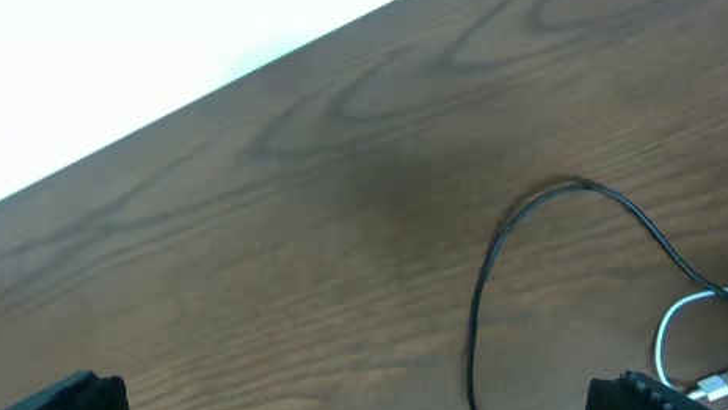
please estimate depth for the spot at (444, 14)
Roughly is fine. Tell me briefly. 51 centimetres.
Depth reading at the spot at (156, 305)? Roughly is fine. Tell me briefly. That's 48 centimetres.
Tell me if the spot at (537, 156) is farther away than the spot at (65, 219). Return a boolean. False
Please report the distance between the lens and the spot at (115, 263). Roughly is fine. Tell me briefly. Approximately 52 centimetres.
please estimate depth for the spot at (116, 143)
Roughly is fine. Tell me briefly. Maybe 58 centimetres.
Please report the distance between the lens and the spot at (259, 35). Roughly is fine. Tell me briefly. The depth is 53 centimetres.
